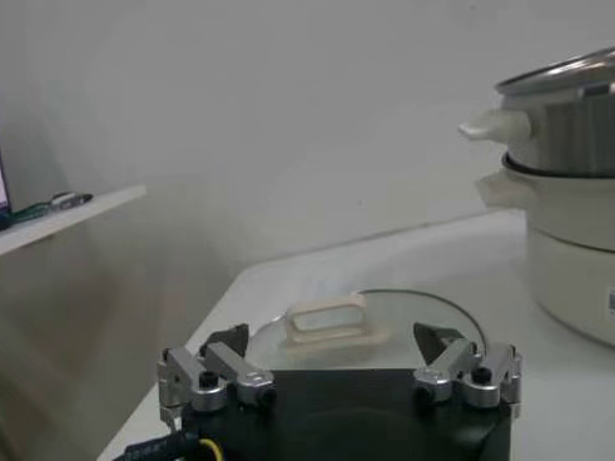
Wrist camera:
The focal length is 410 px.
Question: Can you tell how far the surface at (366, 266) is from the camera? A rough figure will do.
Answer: 25 inches

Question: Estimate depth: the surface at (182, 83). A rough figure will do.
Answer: 29 inches

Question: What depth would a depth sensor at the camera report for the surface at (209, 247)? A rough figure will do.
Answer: 32 inches

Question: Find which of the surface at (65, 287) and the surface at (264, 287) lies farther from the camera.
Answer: The surface at (65, 287)

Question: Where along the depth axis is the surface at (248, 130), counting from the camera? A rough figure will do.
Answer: 29 inches

